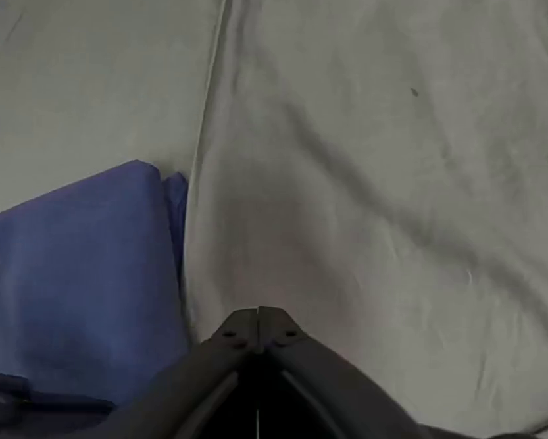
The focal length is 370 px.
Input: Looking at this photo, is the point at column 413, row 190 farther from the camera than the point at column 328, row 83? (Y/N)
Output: N
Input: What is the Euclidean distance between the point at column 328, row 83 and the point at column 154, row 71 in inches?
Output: 6.0 inches
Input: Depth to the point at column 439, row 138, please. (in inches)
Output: 7.0 inches
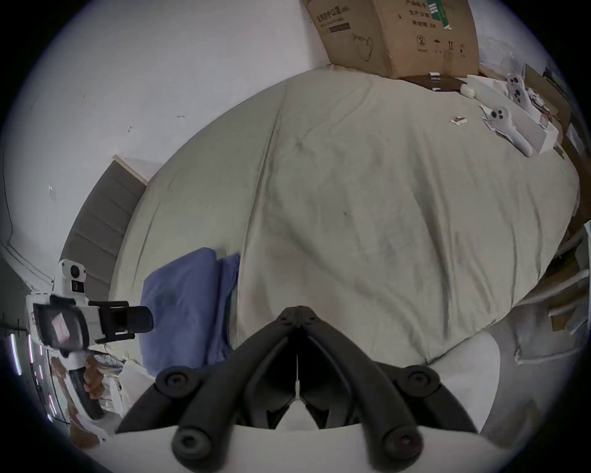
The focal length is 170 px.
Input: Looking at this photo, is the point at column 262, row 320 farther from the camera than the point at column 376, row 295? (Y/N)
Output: Y
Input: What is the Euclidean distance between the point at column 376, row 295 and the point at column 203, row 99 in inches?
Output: 47.1 inches
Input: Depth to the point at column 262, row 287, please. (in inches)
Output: 7.6 inches
